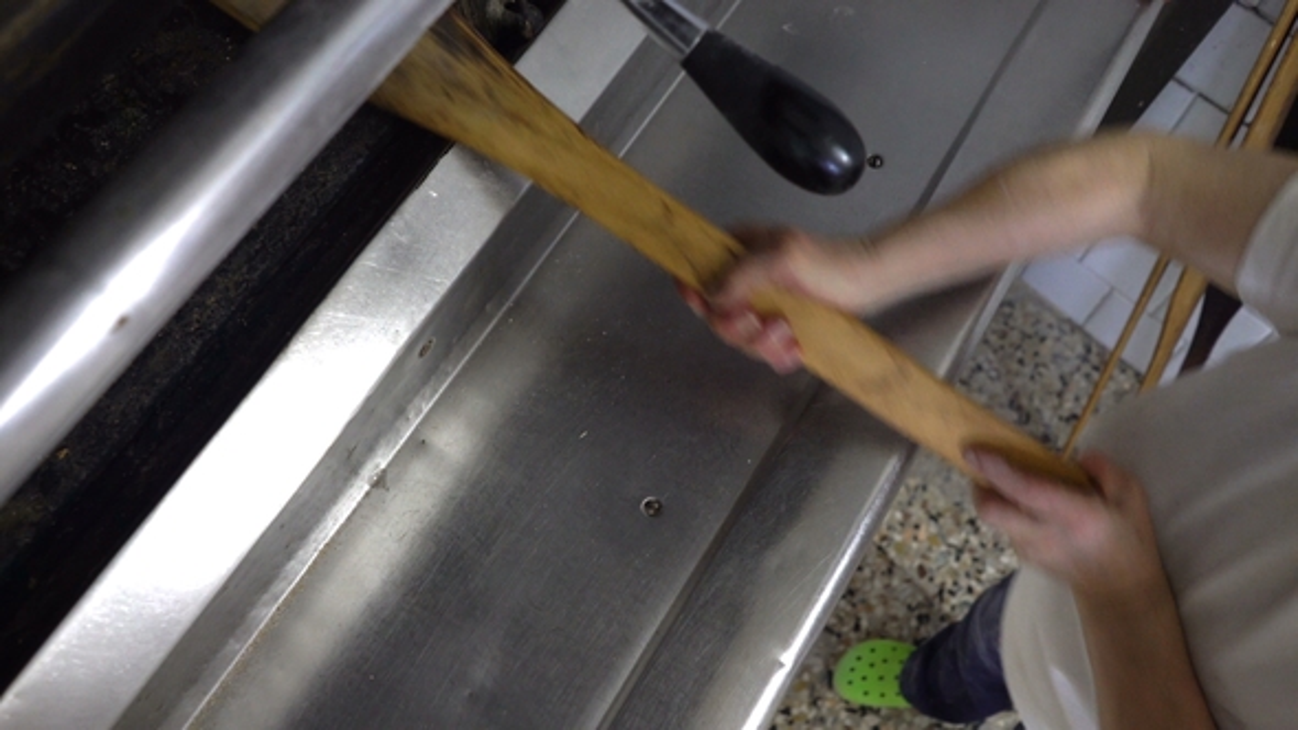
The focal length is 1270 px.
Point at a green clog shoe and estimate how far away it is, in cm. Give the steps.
Position in the image: (872, 673)
Opposite edges: (837, 691), (914, 649)
Span in pixels = √((914 - 837)² + (691 - 649)²) = 88 px
True span ≈ 13.0 cm
Depth = focal length × true span / span in pixels = 1270 × 13.0 / 88 = 187.6 cm
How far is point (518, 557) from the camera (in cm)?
102.1
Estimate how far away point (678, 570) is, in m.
1.026
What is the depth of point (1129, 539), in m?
0.995
